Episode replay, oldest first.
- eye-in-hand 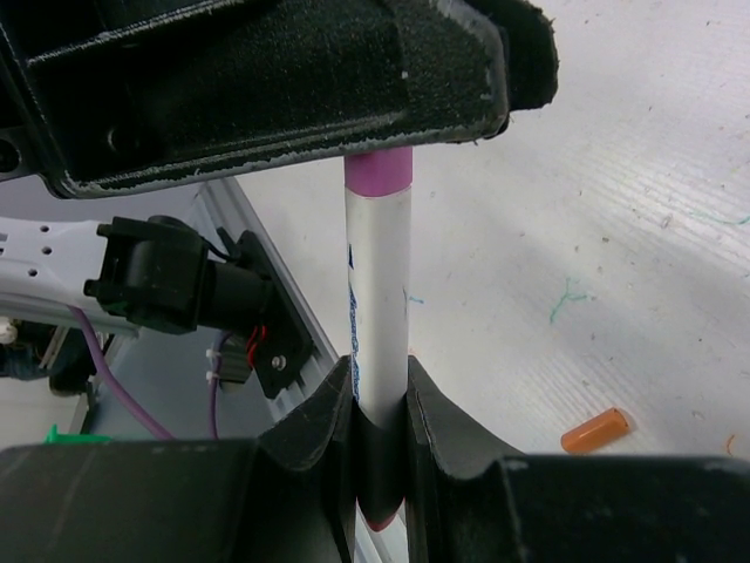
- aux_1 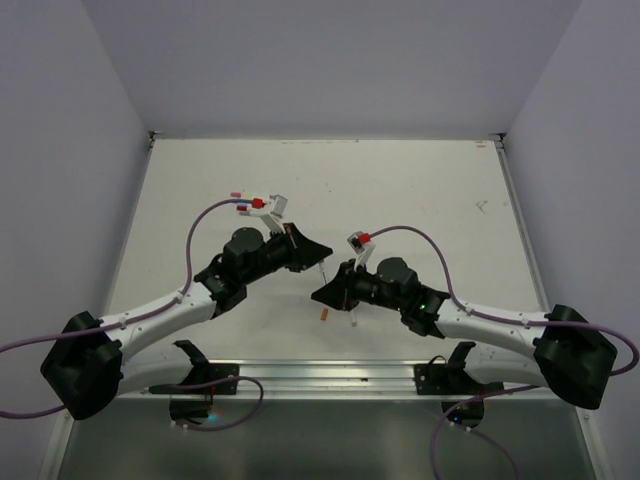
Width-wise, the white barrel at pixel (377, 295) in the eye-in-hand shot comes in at 11 mm.
